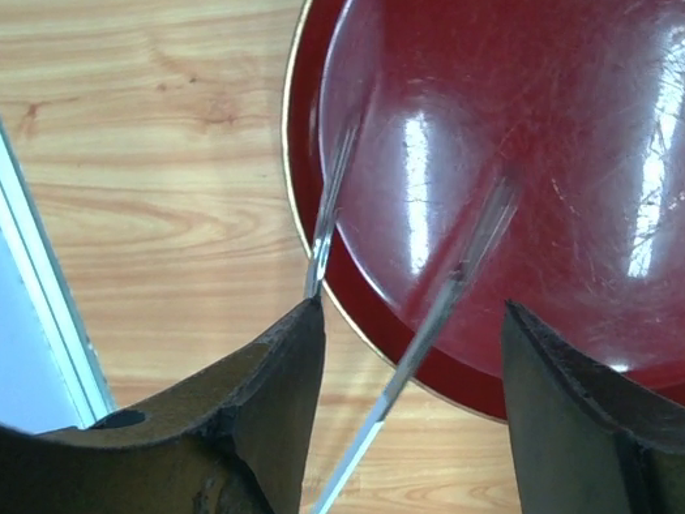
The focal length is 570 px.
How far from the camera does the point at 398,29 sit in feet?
0.77

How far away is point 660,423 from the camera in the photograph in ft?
0.23

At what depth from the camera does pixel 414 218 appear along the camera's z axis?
275 mm

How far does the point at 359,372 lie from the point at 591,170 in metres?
0.17

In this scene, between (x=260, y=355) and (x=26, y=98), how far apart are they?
0.791ft

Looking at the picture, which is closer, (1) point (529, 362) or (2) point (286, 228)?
(1) point (529, 362)

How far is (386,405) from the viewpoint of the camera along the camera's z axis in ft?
1.09

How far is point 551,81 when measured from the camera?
23.2cm

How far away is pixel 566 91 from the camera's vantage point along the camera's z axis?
23.2 cm

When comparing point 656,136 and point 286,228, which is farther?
point 286,228

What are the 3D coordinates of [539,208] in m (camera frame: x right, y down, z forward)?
(0.094, -0.023, 0.259)

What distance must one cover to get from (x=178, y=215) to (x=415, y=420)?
0.18m

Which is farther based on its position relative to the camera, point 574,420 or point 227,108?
point 227,108

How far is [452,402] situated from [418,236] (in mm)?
91

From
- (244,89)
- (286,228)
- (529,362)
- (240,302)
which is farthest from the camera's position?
(240,302)

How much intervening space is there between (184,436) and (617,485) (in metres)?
0.05

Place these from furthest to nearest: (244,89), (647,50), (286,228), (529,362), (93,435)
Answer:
(286,228), (244,89), (647,50), (529,362), (93,435)

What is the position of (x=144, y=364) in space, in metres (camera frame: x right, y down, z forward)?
(-0.117, 0.064, 0.356)

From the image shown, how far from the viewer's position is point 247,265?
0.31m

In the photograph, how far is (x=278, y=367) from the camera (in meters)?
0.10

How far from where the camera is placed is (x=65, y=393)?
17.03 inches

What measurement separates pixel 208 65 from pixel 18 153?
0.11 metres

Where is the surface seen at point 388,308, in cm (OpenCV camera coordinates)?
(2.5, 2.7, 29.9)
